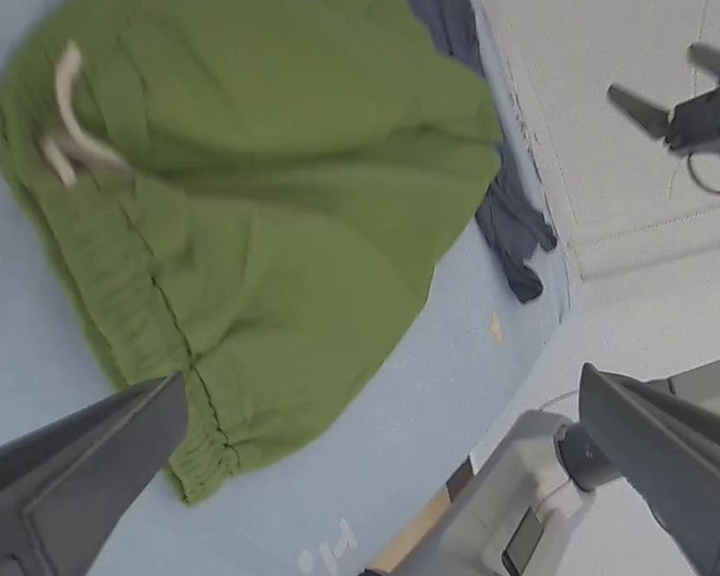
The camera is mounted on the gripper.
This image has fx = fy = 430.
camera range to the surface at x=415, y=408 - 15 inches
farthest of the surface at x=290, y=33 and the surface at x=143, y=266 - The surface at x=290, y=33
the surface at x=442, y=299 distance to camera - 17 inches
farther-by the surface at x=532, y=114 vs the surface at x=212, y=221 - 25 inches
